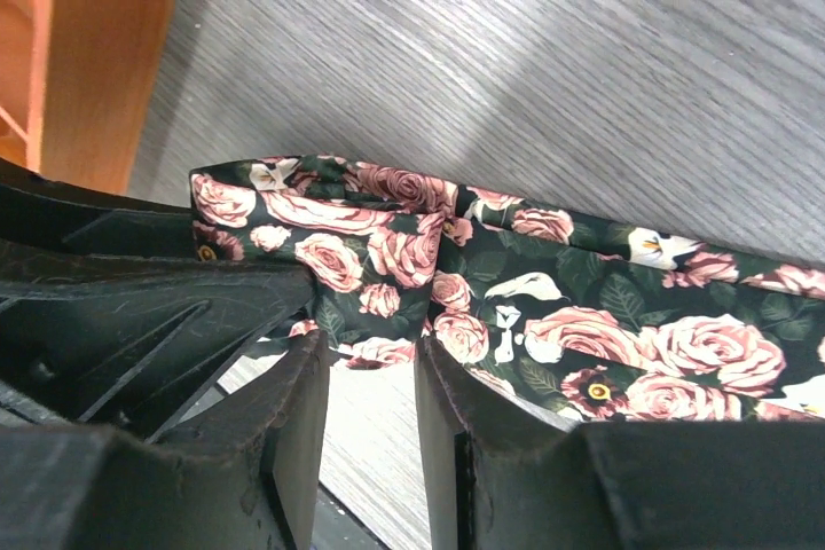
By how much, and which way, is the fabric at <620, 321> off to the side of the gripper? Give it in millimeters. Answer in JSON. Use signs: + is left. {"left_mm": -74}
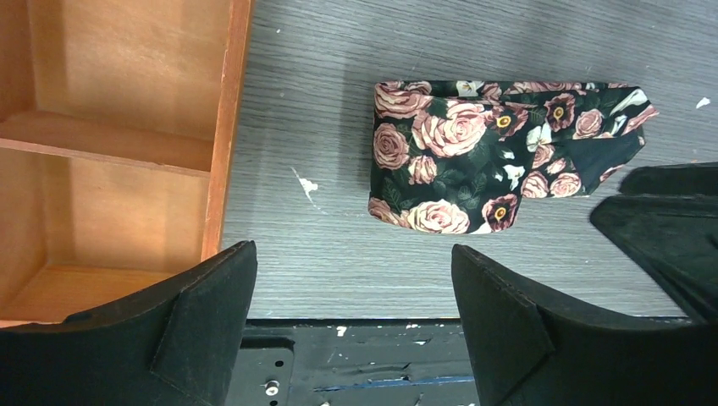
By how much, and which way, is the fabric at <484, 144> off to the side of the gripper? Give it in millimeters. Answer in JSON. Use signs: + is left. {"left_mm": -60}
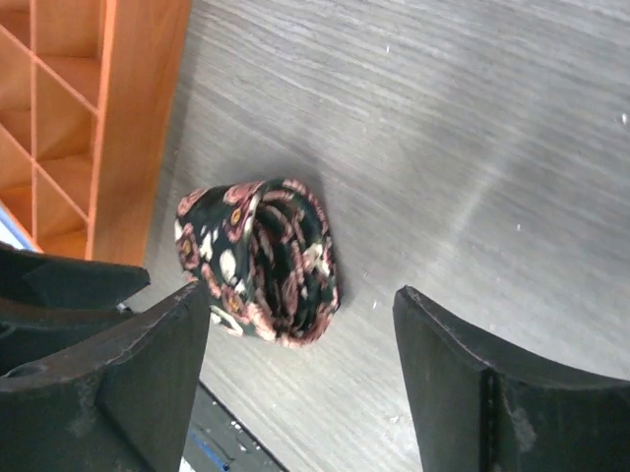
By how much, and which way, is the fabric at <251, 226> off to the side of the gripper? Give it in millimeters. Answer in JSON. Use signs: + is left. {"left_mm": 23}
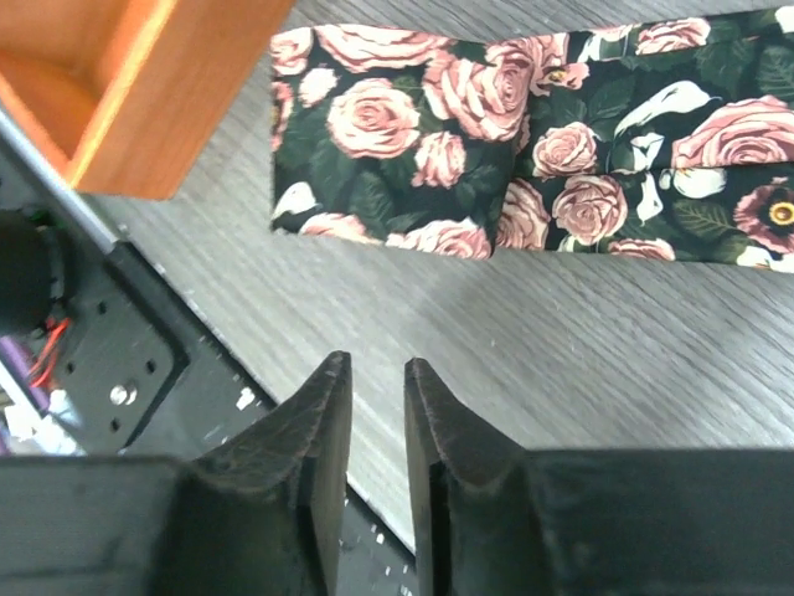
By how much, and which way, is the fabric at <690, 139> off to the side of the gripper? Give it in millimeters. Answer in JSON. Positive means left. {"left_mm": -87}
